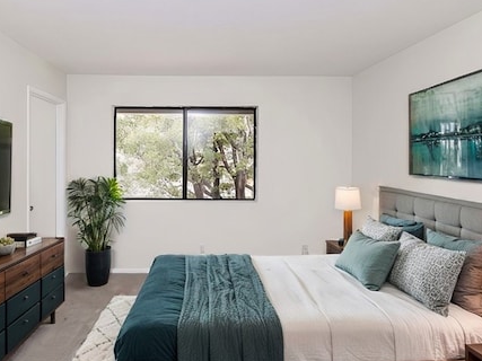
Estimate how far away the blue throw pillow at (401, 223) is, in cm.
304.9
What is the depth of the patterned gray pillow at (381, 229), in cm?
307.1
